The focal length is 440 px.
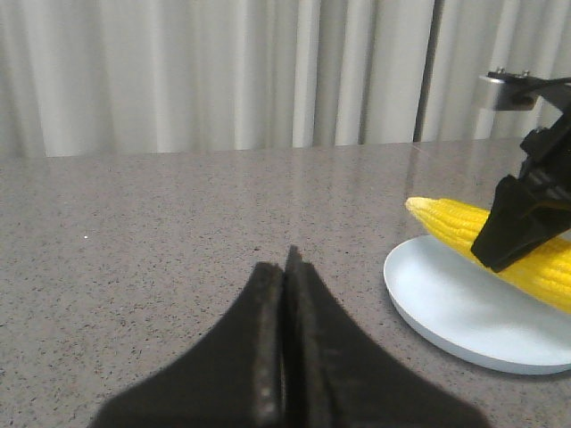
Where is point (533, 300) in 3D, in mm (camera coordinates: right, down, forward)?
(219, 95, 392)

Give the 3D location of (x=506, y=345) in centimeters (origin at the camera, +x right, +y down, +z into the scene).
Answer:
(17.2, 11.8, 34.4)

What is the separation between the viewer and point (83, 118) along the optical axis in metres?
0.71

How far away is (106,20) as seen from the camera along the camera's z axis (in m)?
0.67

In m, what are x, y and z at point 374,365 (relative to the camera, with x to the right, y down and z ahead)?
(0.014, 0.028, 0.071)

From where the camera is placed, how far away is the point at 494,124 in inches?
34.88

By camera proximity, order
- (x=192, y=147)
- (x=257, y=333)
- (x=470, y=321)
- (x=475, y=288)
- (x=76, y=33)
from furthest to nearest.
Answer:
(x=192, y=147)
(x=76, y=33)
(x=475, y=288)
(x=470, y=321)
(x=257, y=333)

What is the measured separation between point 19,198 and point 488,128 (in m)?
0.82

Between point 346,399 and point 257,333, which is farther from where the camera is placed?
point 257,333

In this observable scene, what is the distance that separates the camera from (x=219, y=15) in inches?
27.32

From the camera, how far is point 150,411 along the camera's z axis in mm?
56

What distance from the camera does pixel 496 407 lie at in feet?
0.97

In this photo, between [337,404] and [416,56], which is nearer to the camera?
[337,404]

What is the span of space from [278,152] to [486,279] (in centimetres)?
43.0

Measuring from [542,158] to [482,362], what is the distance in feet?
0.50

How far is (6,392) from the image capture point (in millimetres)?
297

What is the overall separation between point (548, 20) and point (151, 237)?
2.628 feet

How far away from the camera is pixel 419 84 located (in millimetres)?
811

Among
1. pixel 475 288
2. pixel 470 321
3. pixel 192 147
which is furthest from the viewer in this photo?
pixel 192 147

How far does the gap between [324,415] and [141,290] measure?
370 millimetres

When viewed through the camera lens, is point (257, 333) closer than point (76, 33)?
Yes

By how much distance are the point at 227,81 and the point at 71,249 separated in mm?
390

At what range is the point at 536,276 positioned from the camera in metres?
0.34
